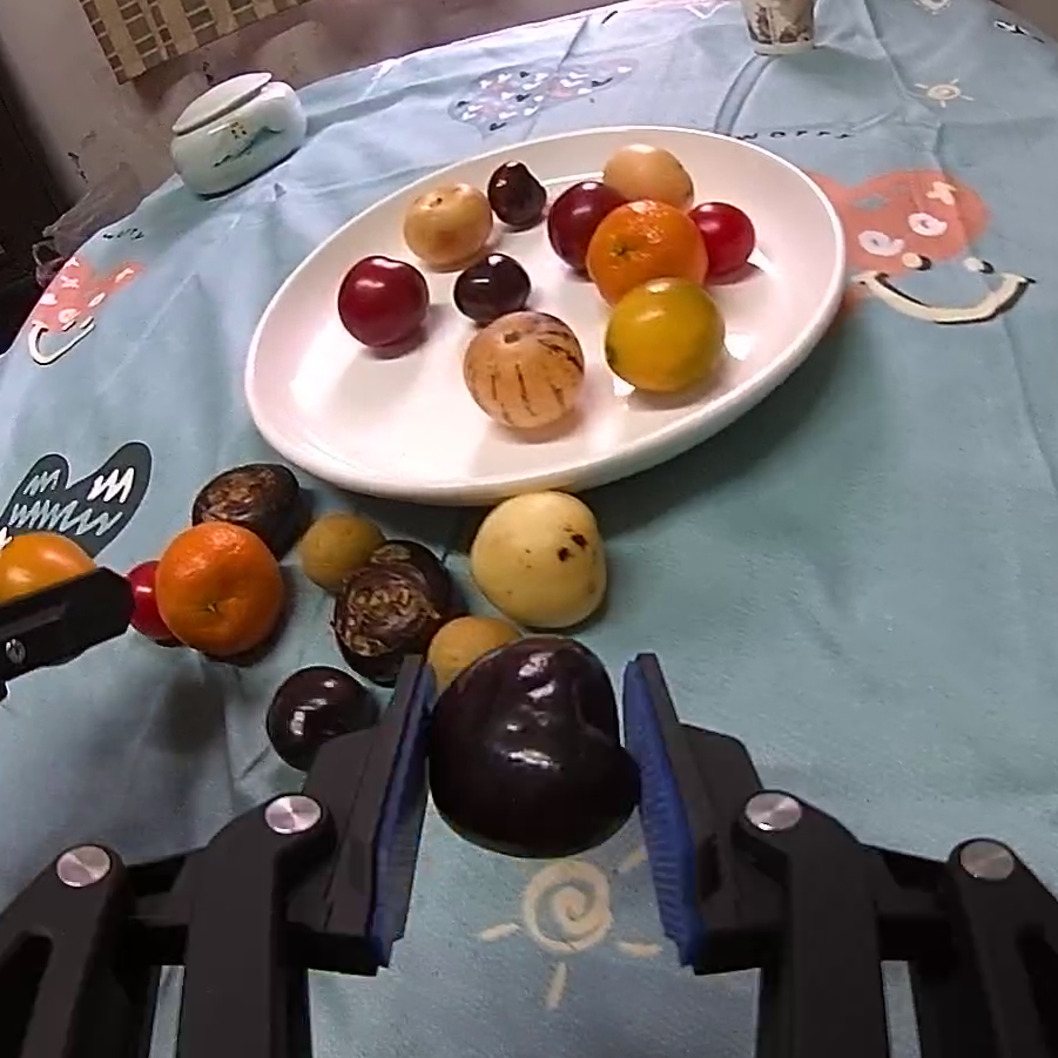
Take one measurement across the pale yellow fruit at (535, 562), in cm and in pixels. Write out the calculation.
Physical size ≈ 3.7 cm
Edges: (471, 573), (604, 551)
Apparent size = √((604 − 471)² + (573 − 551)²) = 135 px
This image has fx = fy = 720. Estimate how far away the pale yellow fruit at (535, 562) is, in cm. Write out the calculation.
Distance = focal length × physical size / apparent size = 720 × 3.7 / 135 = 19.7 cm
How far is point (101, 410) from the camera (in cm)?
38.4
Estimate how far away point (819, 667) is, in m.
0.18
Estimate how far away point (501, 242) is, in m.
0.35
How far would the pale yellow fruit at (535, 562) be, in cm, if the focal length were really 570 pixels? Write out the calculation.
Distance = focal length × physical size / apparent size = 570 × 3.7 / 135 = 15.6 cm
